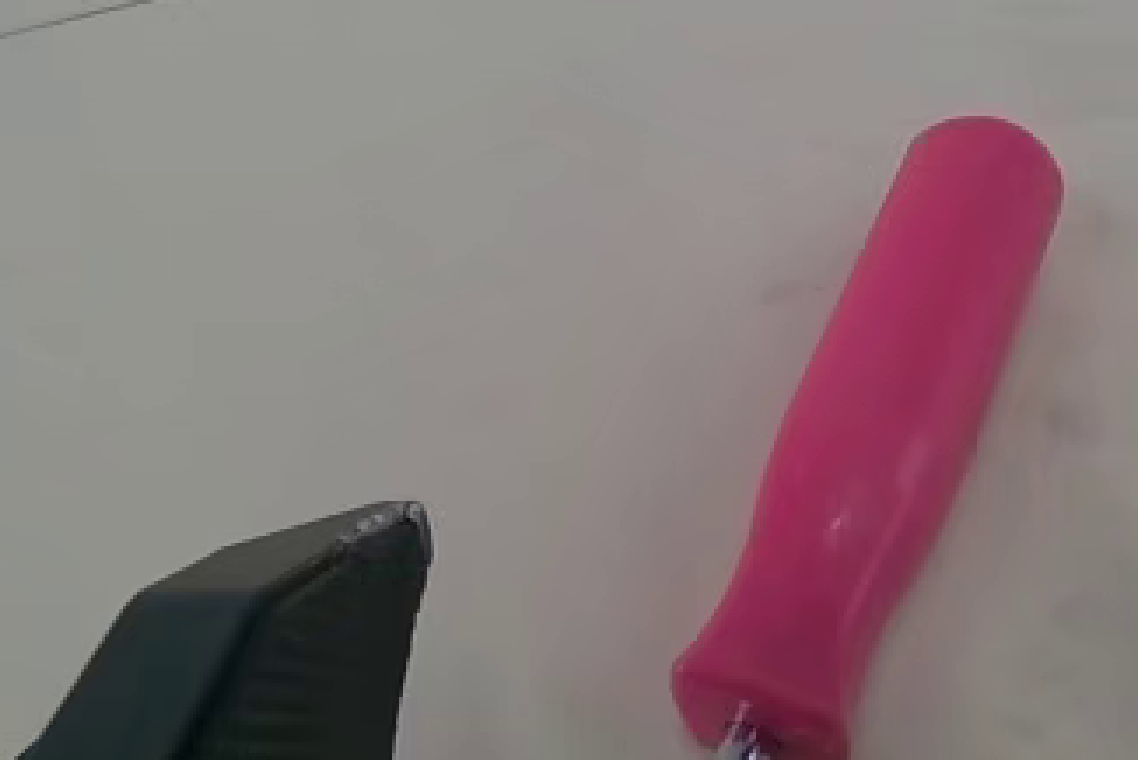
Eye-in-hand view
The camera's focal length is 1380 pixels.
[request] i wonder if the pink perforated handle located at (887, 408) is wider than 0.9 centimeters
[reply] Yes.
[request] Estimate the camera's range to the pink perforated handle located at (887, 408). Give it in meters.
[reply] Maybe 0.146 meters.
